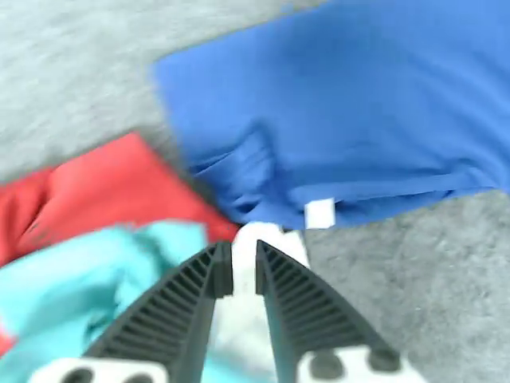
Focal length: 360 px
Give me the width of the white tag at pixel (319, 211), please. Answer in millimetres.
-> 20 mm
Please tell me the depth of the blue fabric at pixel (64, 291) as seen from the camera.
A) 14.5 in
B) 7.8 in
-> B
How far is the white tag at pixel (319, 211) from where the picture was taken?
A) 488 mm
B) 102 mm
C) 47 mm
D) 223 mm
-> D
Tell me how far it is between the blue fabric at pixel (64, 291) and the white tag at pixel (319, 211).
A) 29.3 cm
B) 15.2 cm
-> B
